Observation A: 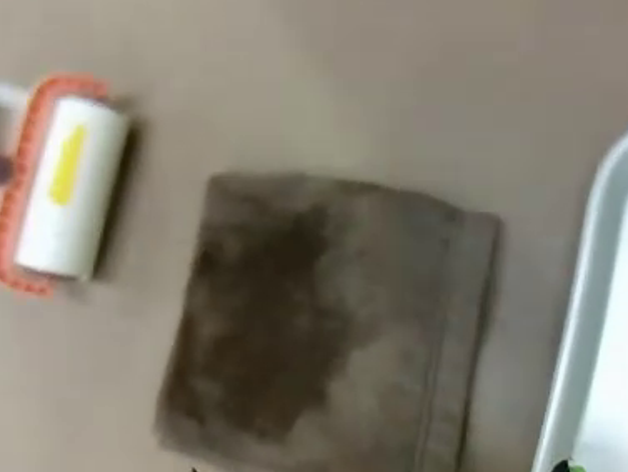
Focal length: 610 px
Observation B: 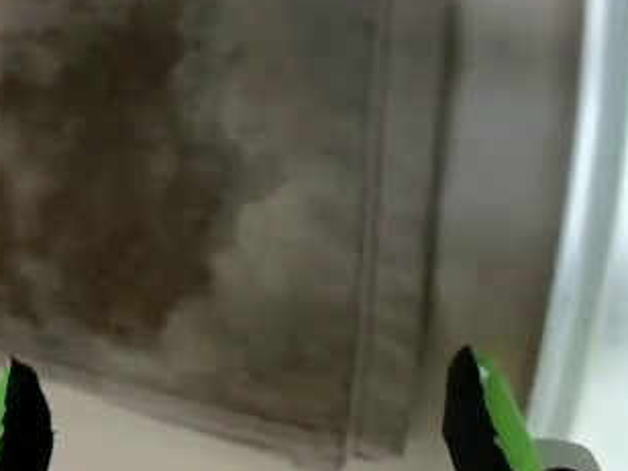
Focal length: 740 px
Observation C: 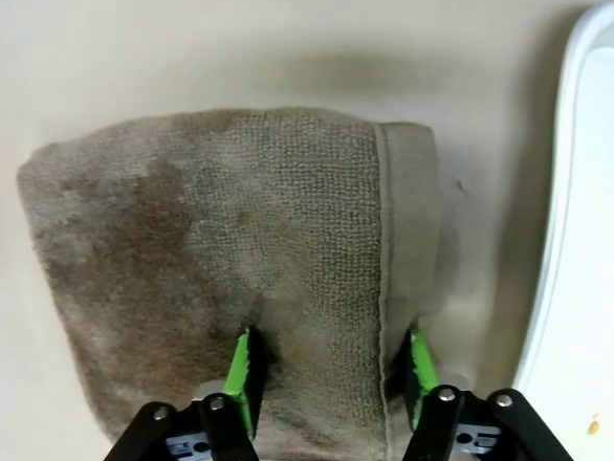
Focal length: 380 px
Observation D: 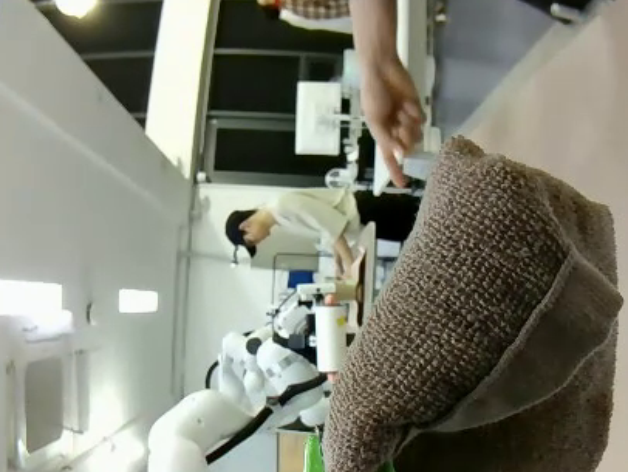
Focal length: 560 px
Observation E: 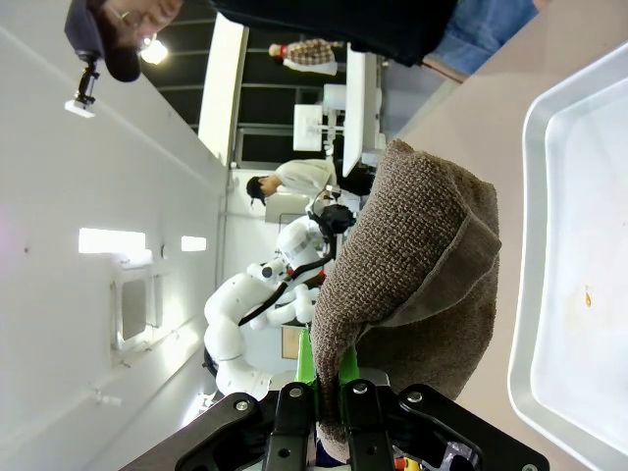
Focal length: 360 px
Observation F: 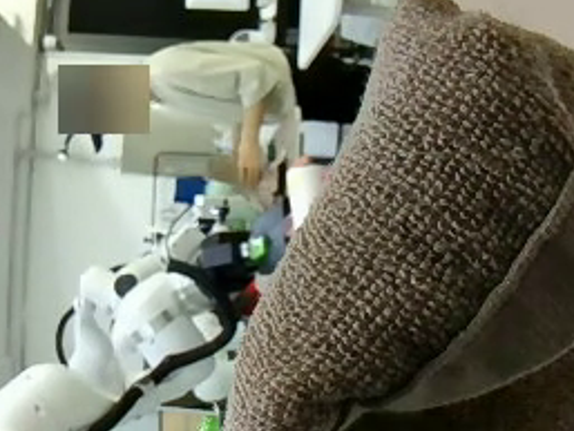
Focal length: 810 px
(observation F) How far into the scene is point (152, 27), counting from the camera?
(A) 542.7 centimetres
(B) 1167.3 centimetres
(A) 542.7 centimetres
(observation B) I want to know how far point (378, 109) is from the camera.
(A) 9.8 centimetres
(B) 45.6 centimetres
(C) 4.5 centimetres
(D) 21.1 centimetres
(D) 21.1 centimetres
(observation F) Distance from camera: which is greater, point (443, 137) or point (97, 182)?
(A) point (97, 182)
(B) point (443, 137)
(A) point (97, 182)
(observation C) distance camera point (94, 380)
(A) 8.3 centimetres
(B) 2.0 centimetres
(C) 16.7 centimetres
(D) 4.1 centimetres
(C) 16.7 centimetres
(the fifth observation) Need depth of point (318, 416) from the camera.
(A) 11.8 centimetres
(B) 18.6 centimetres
(A) 11.8 centimetres
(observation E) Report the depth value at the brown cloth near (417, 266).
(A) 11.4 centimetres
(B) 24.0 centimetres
(A) 11.4 centimetres
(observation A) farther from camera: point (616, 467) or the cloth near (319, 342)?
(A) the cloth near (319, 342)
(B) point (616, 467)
(A) the cloth near (319, 342)
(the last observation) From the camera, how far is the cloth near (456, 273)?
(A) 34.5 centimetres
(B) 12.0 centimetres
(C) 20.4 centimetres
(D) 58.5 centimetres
(B) 12.0 centimetres
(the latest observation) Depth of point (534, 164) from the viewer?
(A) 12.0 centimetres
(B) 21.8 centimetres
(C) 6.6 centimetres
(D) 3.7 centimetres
(A) 12.0 centimetres
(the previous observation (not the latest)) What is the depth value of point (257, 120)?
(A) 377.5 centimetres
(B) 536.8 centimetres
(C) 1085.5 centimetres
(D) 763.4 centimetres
(B) 536.8 centimetres
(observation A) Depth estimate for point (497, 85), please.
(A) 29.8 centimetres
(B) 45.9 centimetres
(A) 29.8 centimetres
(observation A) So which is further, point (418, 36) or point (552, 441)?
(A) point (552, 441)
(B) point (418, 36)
(B) point (418, 36)
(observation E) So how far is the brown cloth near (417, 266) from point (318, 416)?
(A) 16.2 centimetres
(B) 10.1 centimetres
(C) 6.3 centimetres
(C) 6.3 centimetres
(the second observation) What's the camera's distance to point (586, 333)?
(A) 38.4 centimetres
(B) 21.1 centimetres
(B) 21.1 centimetres
